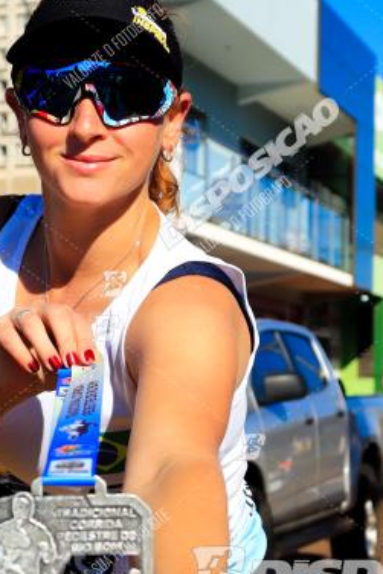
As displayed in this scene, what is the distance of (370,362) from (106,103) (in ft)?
106

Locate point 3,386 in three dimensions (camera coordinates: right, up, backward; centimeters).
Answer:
(-21, -11, -137)

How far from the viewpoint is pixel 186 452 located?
4.42ft

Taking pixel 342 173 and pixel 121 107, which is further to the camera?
pixel 342 173

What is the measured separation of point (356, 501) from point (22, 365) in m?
10.6

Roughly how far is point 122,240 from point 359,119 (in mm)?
28561

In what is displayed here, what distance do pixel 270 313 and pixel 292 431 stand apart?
17819 millimetres

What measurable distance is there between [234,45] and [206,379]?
810 inches

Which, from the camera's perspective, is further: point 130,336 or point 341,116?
point 341,116

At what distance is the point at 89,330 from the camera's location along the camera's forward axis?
1.25 meters

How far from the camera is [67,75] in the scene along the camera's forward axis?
62.3 inches

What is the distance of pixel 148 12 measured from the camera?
5.46ft

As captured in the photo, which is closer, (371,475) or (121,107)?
(121,107)

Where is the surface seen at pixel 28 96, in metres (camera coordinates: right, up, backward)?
(-0.21, 0.24, -1.62)

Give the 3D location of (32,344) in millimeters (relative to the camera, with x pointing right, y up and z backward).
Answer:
(-159, -57, -1238)

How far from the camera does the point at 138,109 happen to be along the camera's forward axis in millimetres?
1587

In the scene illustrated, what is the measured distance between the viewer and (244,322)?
165 centimetres

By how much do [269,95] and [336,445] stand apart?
14.6 meters

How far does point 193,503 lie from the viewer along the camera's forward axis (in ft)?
4.28

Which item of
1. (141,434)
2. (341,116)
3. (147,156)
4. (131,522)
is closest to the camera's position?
(131,522)

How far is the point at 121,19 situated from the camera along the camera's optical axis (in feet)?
5.33

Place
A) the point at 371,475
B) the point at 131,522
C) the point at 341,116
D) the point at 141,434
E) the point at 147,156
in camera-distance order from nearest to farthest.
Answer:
the point at 131,522 → the point at 141,434 → the point at 147,156 → the point at 371,475 → the point at 341,116

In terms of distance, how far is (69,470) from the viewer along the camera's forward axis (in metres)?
0.98
